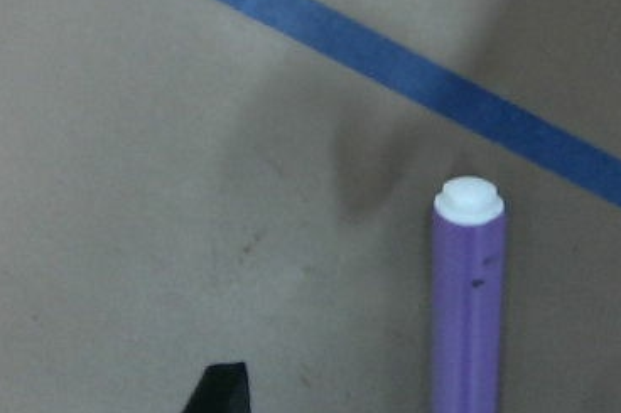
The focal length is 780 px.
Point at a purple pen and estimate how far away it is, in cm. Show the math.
Location: (469, 209)
Edges: (433, 337), (497, 337)
Span in the image = 497 - 433 = 64 px
True span ≈ 1.5 cm
Distance from the camera = focal length * true span / span in the image = 780 * 1.5 / 64 = 18.3 cm
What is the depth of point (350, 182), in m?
0.180
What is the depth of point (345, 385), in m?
0.196
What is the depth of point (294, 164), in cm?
17.9
